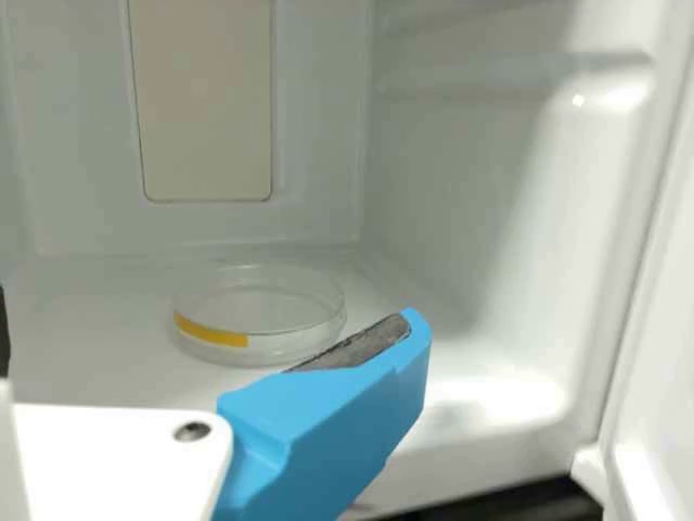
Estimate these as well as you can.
From where the camera sits, does the spot at x=505, y=48 lie nearer than the spot at x=478, y=419?
No

Find the distance between the spot at x=434, y=219 and the camera.
Depth: 33.0 cm.

How far do you reckon the spot at x=63, y=286 is from the spot at x=505, y=48?
32.4 cm

Relative to the camera, is the spot at x=452, y=204 nearer than the spot at x=59, y=249?
Yes

How far off is the spot at x=63, y=286 from whoever took this picture?
That's 34.9 cm.

Distance between the spot at x=434, y=219 and the spot at x=452, y=204 please
Around 2.4 cm, point to point.

depth from camera for the spot at x=548, y=505
21.8 cm from the camera.

